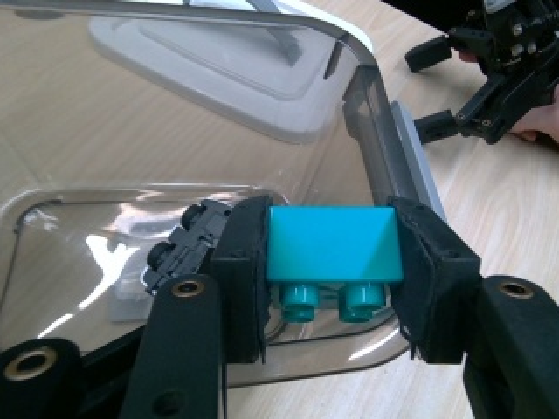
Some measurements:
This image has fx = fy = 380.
<question>Determine whether the turquoise brick near (332, 245) is located at a distance greater than 20 centimetres from the camera. True or false?</question>
<answer>false</answer>
<question>Estimate the camera's range to point (236, 283). Answer in a sentence.</question>
<answer>Point (236, 283) sits 7.5 centimetres from the camera.</answer>
<question>How far away from the viewer does point (554, 88) sit? Answer in a sentence.</question>
<answer>As far as I can tell, point (554, 88) is 28.0 centimetres from the camera.</answer>
<question>I'd like to know which is nearer the camera: point (372, 18) or point (484, 295). Answer in a sentence.</question>
<answer>Between point (372, 18) and point (484, 295), the one closer to the camera is point (484, 295).</answer>
<question>What depth would a depth sensor at the camera report for point (133, 119)? Answer in a sentence.</question>
<answer>Point (133, 119) lies at roughly 23.8 centimetres from the camera.</answer>
